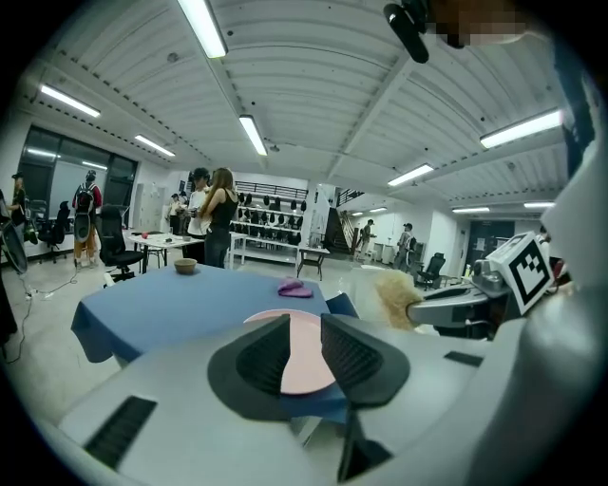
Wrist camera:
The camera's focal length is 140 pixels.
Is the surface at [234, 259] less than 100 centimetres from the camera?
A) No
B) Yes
A
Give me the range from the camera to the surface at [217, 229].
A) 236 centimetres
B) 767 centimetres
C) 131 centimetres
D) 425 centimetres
C
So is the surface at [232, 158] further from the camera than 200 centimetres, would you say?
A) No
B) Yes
B
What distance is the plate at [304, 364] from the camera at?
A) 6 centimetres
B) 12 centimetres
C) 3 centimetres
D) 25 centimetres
D
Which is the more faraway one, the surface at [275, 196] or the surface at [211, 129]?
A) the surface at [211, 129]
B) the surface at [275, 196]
B
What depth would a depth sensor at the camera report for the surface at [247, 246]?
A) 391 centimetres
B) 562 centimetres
A
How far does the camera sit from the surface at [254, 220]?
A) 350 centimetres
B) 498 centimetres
A
